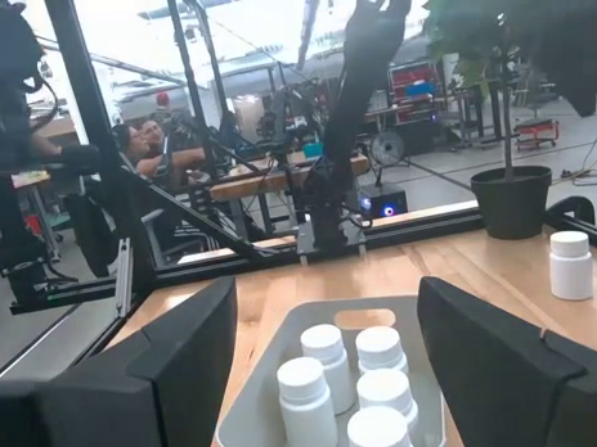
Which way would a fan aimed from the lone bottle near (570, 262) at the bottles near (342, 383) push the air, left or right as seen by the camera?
left
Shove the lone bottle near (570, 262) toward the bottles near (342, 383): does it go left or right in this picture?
left
